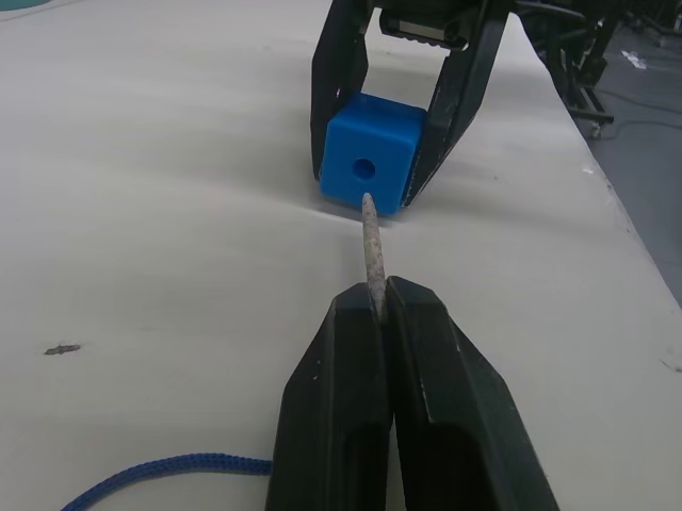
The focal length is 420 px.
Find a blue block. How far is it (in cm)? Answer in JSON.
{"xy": [375, 132], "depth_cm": 12.9}
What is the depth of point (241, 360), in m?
0.104
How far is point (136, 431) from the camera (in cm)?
9.1
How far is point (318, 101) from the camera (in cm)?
14.4
